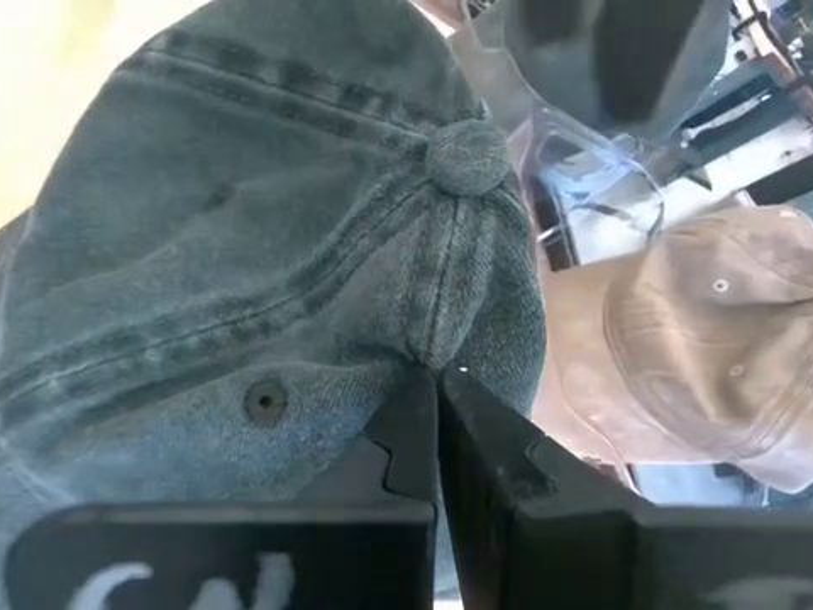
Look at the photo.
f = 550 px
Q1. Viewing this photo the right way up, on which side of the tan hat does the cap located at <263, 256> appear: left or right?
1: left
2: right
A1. 1

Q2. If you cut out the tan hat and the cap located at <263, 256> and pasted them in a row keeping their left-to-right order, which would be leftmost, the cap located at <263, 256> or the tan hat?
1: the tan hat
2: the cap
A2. 2

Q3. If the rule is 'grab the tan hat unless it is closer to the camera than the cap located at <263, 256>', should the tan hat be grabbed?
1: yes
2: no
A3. 1

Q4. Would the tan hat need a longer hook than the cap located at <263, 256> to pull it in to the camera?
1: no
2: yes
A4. 2

